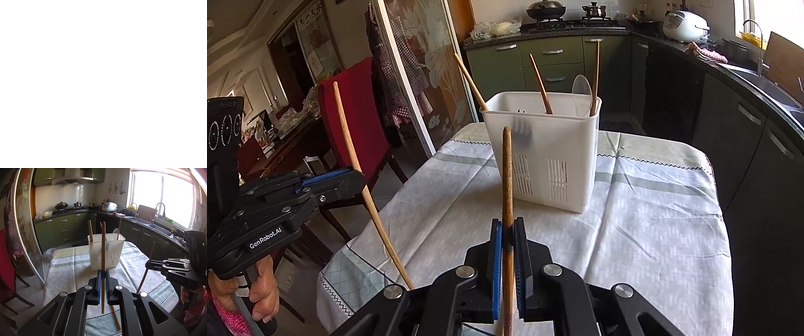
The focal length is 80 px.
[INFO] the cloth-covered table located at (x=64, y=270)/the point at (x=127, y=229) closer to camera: The cloth-covered table located at (x=64, y=270).
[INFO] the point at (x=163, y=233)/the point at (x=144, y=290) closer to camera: The point at (x=144, y=290).
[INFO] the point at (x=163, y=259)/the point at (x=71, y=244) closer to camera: The point at (x=163, y=259).
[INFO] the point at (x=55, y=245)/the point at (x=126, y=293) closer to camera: The point at (x=126, y=293).
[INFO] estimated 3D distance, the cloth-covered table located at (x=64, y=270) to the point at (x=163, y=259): 100.3cm.
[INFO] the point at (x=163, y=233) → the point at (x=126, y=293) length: 98.1cm.
